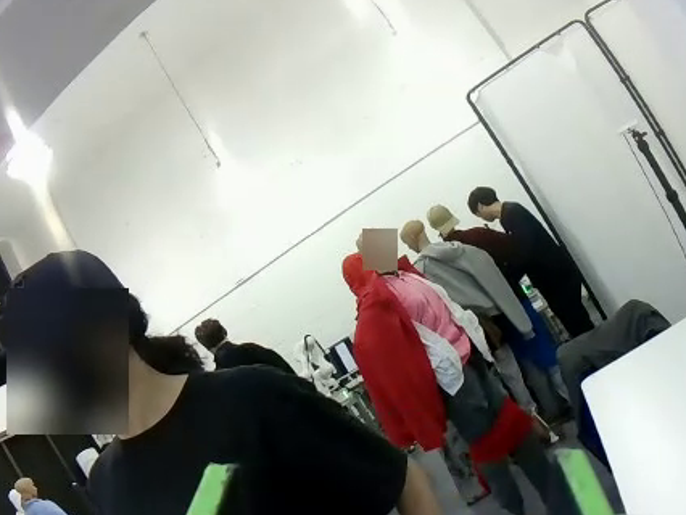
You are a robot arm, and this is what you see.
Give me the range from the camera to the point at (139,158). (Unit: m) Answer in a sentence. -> In camera coordinates, the point at (139,158) has a depth of 6.523 m.
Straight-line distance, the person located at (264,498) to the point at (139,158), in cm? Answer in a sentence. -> The estimated distance from the point at (139,158) to the person located at (264,498) is 641.4 cm.
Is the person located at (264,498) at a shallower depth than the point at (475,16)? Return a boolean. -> true
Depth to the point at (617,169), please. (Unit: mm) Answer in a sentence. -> From the viewpoint of this photo, the point at (617,169) is 3389 mm away.
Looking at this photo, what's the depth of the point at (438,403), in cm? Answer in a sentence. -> The distance from the camera to the point at (438,403) is 236.5 cm.
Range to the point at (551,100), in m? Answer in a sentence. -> The point at (551,100) is at a depth of 3.488 m.
